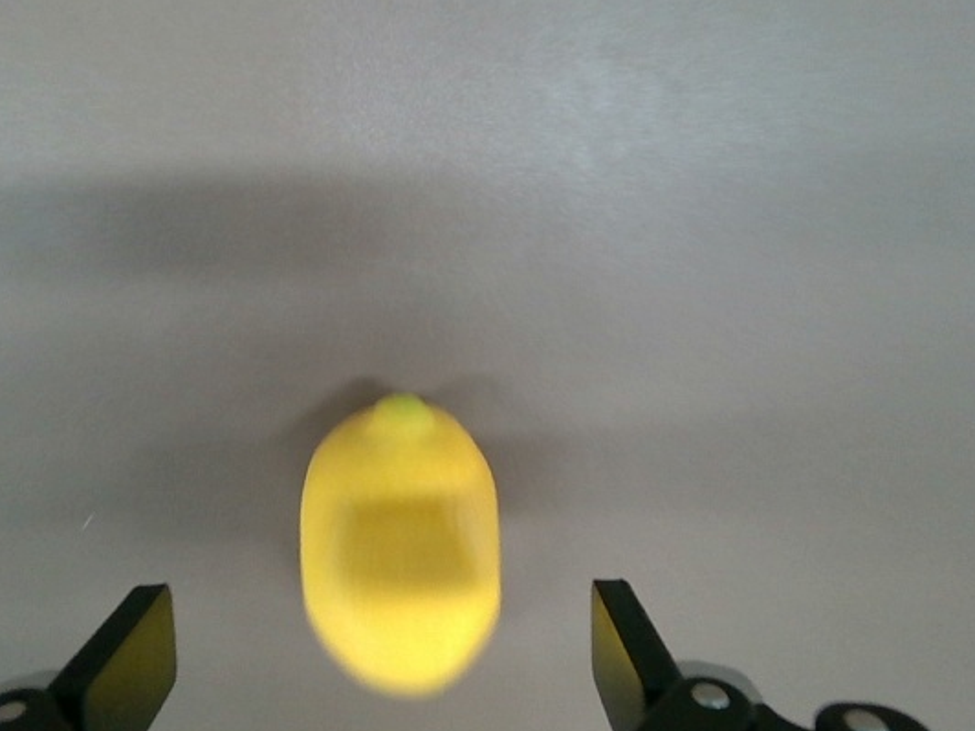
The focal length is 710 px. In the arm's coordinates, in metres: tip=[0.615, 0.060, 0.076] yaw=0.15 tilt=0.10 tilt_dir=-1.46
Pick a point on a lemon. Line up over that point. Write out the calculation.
Lemon: pixel (398, 521)
Going straight down, the gripper lands at: (389, 533)
Offset right in the image ≈ 0.002 m
Offset up in the image ≈ 0.003 m
Image right, in the arm's axes = (cos(yaw), sin(yaw)) = (cos(0.15), sin(0.15)) = (0.989, 0.149)
Image up, in the arm's axes = (-sin(yaw), cos(yaw)) = (-0.149, 0.989)
Move = offset right × image right + offset up × image up = 0.002 × (0.989, 0.149) + 0.003 × (-0.149, 0.989) = (0.002, 0.003) m
Goal = tip + move = (0.615, 0.060) + (0.002, 0.003) = (0.617, 0.063) m
Distance to move = √(0.002² + 0.003²) = 0.004 m
Lined up before the move (within 0.02 m)? 0.004 < 0.02, so yes
